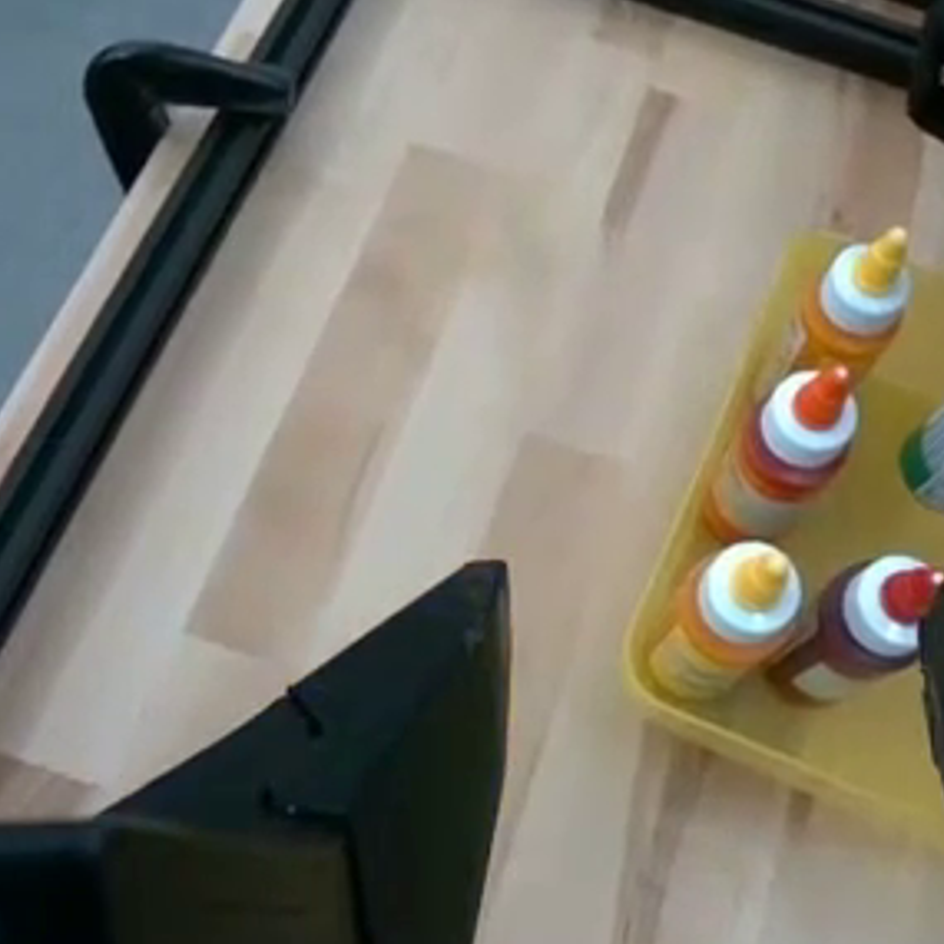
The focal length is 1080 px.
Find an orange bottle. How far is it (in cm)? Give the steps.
Location: (789, 452)
Edges: (747, 425), (824, 488)
Apparent span = √((824 - 747)² + (488 - 425)²) = 99 px
True span ≈ 3.2 cm
Distance from the camera = focal length × true span / apparent span = 1080 × 3.2 / 99 = 34.9 cm
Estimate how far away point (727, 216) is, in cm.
46.8
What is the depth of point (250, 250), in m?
0.430
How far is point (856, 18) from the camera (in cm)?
49.9
